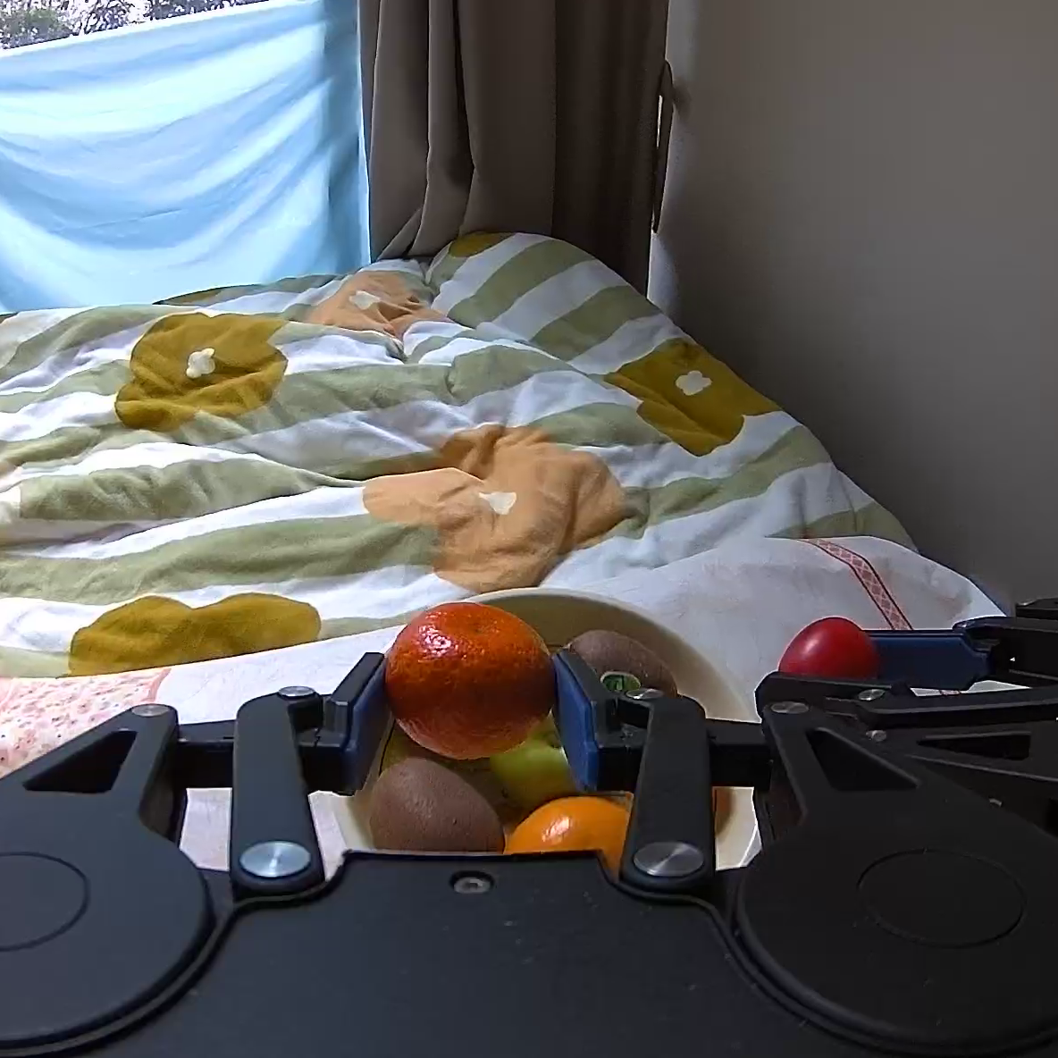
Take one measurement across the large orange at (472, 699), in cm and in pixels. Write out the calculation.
Actual size ≈ 3.3 cm
Edge pixels: (454, 603), (484, 756)
Size in the image = √((484 − 454)² + (756 − 603)²) = 156 px
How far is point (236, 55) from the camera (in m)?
1.045
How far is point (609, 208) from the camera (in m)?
1.314
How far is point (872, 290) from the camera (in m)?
0.846
